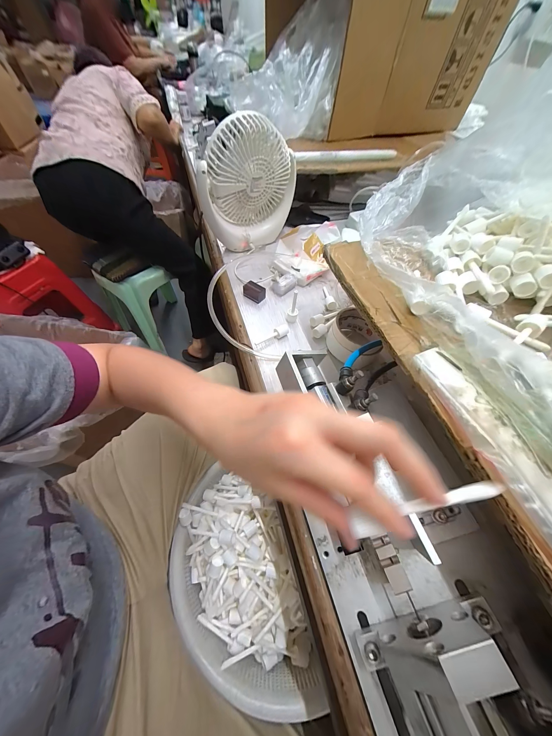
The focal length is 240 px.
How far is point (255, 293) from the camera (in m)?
0.463
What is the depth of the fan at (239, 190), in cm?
48.6
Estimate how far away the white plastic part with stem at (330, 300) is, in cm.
48.3
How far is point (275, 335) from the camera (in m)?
0.409
